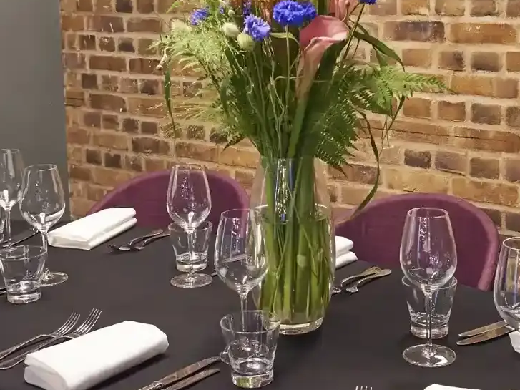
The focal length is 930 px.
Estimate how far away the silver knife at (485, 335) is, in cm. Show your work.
Edges: (456, 343), (512, 328)
True size across the line of sight ≈ 9.5 cm
Apparent size = √((512 - 456)² + (343 - 328)²) = 58 px
Depth = focal length × true size / apparent size = 930 × 9.5 / 58 = 152.3 cm
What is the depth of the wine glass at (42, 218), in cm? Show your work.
Edges: (41, 164), (45, 286)
True size across the line of sight ≈ 24.7 cm
Apparent size = √((45 - 41)² + (286 - 164)²) = 122 px
Depth = focal length × true size / apparent size = 930 × 24.7 / 122 = 188.3 cm
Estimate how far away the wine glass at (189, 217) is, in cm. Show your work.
Edges: (188, 163), (189, 288)
True size across the line of sight ≈ 24.8 cm
Apparent size = √((189 - 188)² + (288 - 163)²) = 125 px
Depth = focal length × true size / apparent size = 930 × 24.8 / 125 = 184.5 cm
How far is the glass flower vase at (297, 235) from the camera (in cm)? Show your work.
Edges: (288, 158), (299, 334)
True size across the line of sight ≈ 29.3 cm
Apparent size = √((299 - 288)² + (334 - 158)²) = 176 px
Depth = focal length × true size / apparent size = 930 × 29.3 / 176 = 154.8 cm
